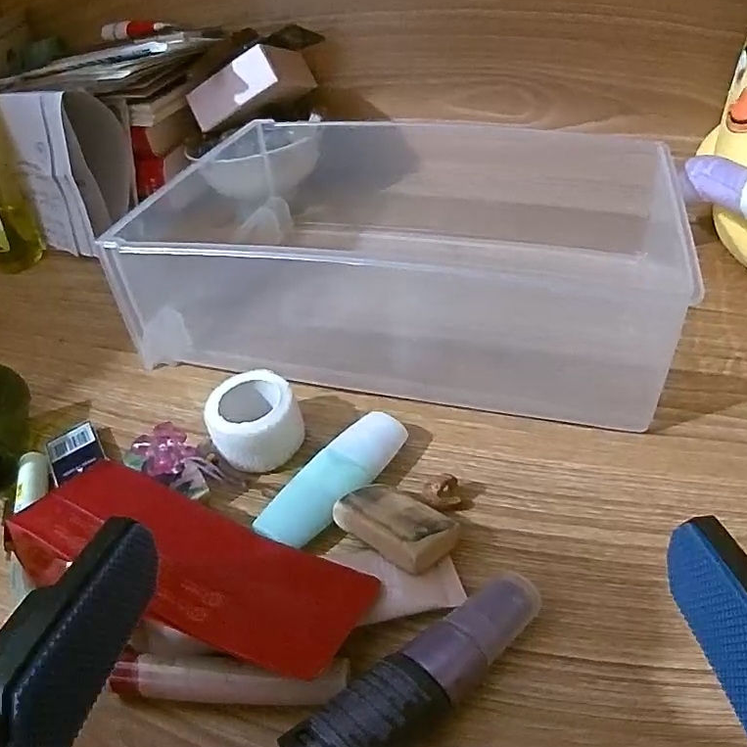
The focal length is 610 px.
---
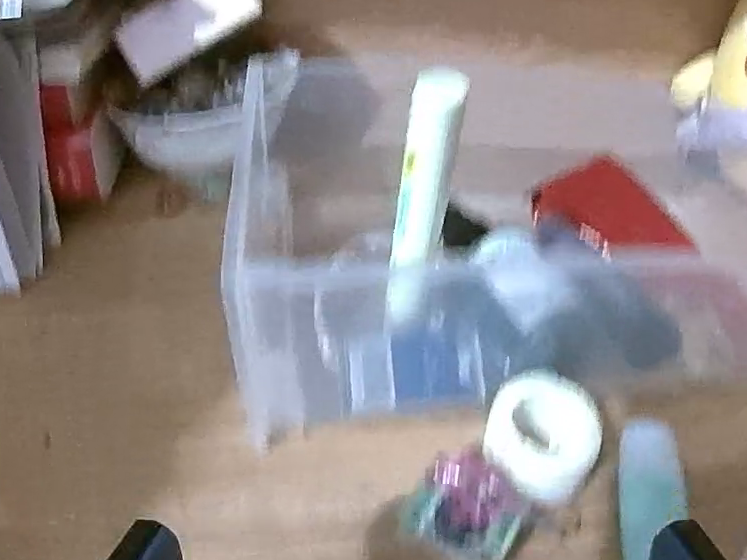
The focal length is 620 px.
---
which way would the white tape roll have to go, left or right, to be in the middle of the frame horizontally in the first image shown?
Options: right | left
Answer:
right
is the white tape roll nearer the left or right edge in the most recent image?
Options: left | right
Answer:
right
